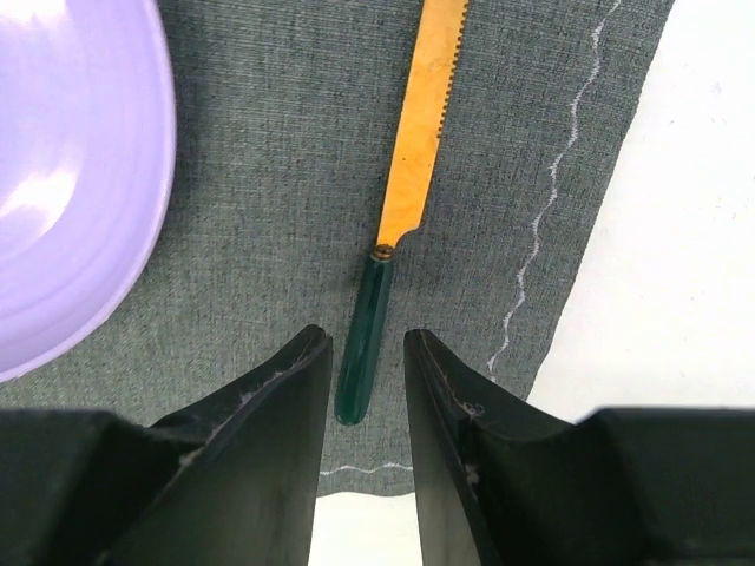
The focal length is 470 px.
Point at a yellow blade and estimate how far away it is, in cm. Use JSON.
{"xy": [441, 24], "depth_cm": 14.5}
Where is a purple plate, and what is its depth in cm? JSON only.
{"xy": [87, 105], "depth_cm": 13.5}
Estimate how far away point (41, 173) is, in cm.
14.3
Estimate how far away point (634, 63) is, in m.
0.16
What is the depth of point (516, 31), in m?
0.15
